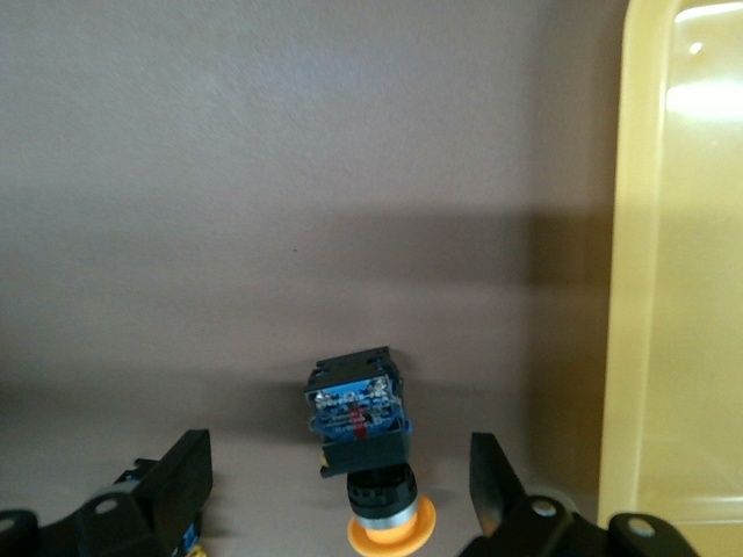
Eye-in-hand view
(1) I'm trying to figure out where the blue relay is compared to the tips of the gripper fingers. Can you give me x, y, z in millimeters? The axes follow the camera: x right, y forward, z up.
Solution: [5, 9, 6]
